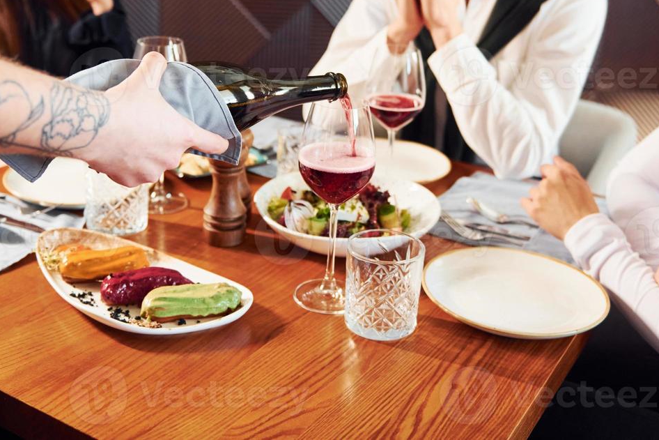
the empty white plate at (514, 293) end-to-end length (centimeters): 20
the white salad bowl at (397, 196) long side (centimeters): 22
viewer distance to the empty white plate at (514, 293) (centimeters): 126
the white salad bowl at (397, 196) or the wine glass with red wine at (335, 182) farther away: white salad bowl
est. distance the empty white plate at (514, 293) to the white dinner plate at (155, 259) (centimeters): 38
